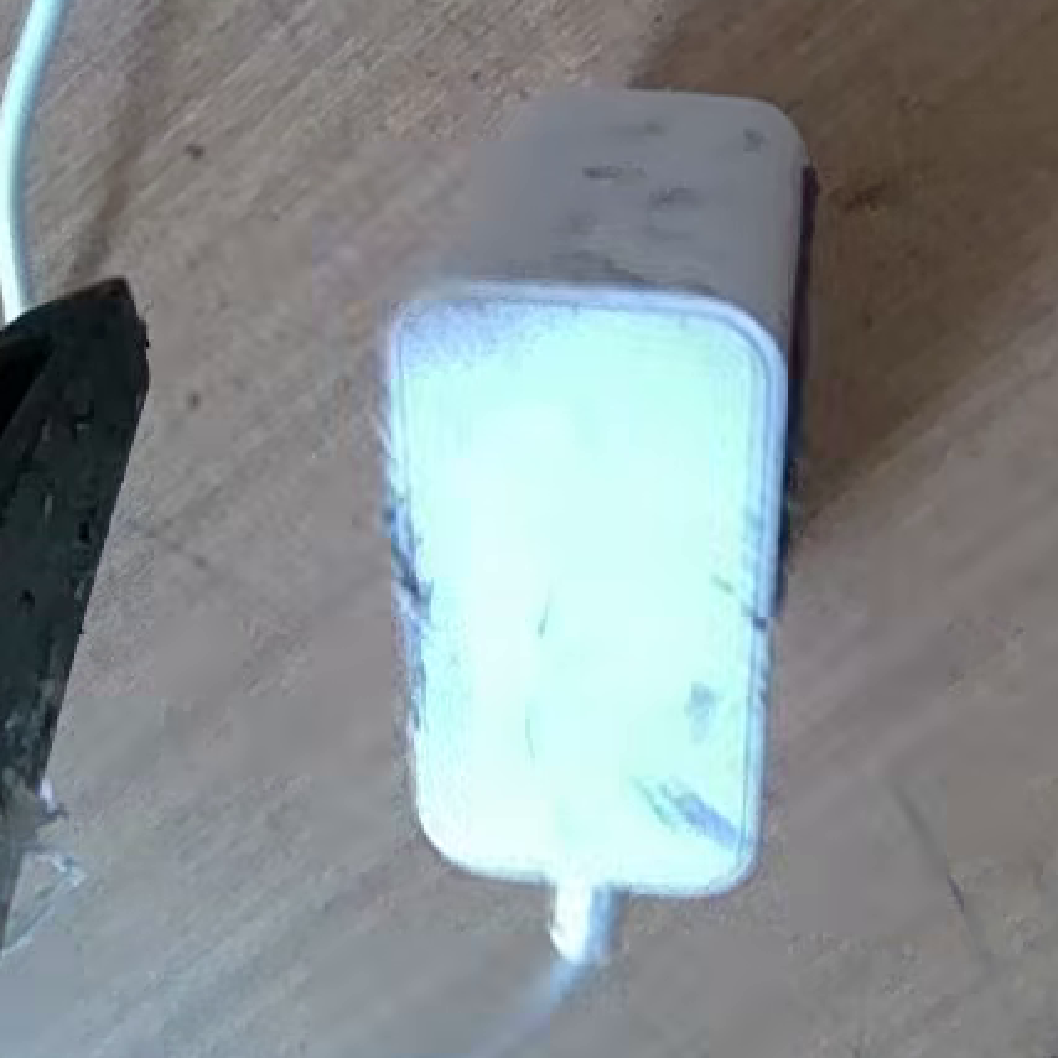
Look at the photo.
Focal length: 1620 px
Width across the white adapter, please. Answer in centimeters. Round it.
3 cm

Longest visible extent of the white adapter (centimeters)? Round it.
7 cm

